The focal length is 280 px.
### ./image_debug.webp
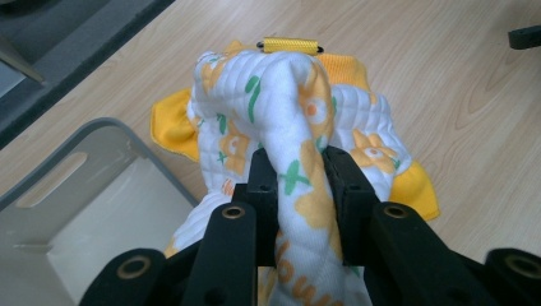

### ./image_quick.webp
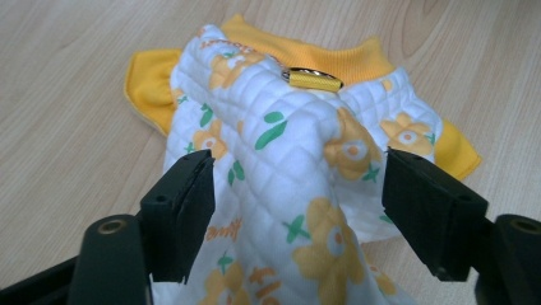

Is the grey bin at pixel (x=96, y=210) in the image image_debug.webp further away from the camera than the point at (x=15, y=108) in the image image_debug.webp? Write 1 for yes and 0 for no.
0

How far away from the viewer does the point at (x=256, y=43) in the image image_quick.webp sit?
Roughly 159 mm from the viewpoint.

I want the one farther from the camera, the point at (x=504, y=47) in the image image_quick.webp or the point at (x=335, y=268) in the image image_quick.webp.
I'd go with the point at (x=504, y=47) in the image image_quick.webp.

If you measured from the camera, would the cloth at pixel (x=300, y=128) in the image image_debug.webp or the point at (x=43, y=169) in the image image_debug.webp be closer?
the cloth at pixel (x=300, y=128) in the image image_debug.webp

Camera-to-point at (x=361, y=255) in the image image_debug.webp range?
Approximately 81 mm.

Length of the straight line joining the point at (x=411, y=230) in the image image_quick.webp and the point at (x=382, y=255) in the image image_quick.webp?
I'd say 89 mm.

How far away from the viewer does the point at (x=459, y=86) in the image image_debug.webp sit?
About 343 mm from the camera.

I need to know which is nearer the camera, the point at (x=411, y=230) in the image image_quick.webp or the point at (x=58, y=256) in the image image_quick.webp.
Looks like the point at (x=411, y=230) in the image image_quick.webp.

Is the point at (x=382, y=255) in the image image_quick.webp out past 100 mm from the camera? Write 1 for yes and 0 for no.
1

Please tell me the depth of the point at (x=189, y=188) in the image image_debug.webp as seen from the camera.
Somewhere near 343 mm.

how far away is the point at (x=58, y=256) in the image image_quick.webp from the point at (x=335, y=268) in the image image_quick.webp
That's roughly 174 mm.

